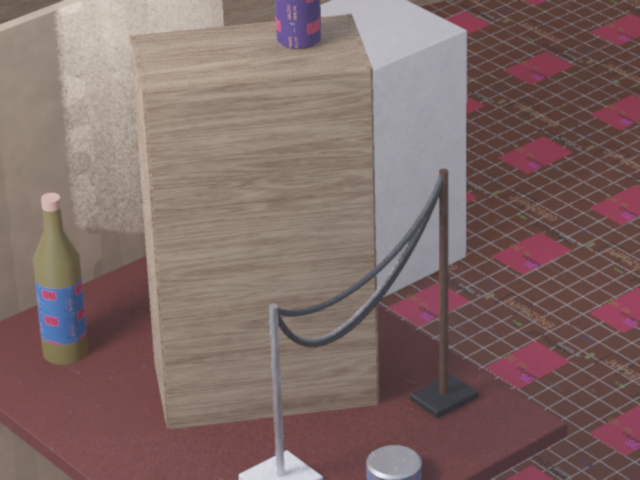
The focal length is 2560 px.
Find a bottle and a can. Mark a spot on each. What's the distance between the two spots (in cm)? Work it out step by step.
Bottle: at (59, 290), depth: about 418.1 cm
Can: at (394, 464), depth: about 394.5 cm
Difference across the image: about 60.0 cm
Depth difference = 418.1 - 394.5 = 23.6 cm
Straight-line distance = sqrt(difference across the image^2 + depth difference^2) = sqrt(60.0^2 + 23.6^2) = 64.5 cm
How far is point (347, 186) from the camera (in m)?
3.91
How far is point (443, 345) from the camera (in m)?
4.08
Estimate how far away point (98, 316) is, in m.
4.38
